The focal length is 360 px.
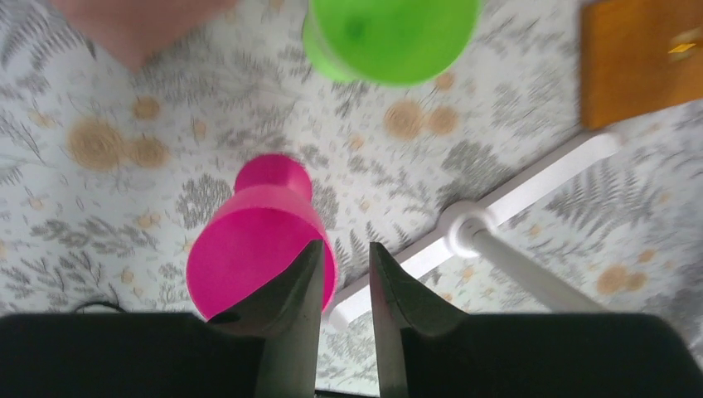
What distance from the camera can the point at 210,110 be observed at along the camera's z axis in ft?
1.042

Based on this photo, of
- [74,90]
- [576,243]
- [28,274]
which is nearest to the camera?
[74,90]

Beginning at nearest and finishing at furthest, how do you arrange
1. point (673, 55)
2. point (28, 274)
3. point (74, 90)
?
point (74, 90), point (28, 274), point (673, 55)

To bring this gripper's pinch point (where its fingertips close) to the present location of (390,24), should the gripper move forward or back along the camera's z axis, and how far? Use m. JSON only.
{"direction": "forward", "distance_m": 0.025}

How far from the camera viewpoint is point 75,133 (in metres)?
0.304

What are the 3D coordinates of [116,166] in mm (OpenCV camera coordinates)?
(-213, -33, 317)

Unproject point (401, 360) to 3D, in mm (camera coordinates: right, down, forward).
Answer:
(8, 27, 62)

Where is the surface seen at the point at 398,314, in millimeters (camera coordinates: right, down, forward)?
(10, 24, 76)

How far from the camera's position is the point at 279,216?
193 millimetres

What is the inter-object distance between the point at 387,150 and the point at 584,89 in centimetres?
21.6

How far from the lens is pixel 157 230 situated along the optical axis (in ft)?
1.123

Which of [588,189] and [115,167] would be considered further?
[588,189]

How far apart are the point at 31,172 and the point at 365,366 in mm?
398

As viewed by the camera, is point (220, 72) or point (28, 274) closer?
point (220, 72)

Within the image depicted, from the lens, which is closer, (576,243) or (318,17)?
(318,17)

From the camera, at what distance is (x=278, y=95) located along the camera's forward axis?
0.324 m

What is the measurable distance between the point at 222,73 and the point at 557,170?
35.0 centimetres

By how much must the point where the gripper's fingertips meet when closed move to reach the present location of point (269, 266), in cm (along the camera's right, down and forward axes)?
(-4.5, 1.7, 5.3)

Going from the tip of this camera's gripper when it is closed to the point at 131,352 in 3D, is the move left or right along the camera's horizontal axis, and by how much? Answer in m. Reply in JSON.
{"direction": "left", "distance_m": 0.017}

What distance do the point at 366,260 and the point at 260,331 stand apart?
337 millimetres

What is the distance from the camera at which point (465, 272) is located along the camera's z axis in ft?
1.391

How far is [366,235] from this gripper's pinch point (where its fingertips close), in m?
0.237

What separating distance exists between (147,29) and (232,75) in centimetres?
7.0

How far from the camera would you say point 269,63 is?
1.032ft

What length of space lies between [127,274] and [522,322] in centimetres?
40.3

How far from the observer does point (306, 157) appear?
34.6 centimetres

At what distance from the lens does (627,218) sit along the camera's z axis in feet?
1.457
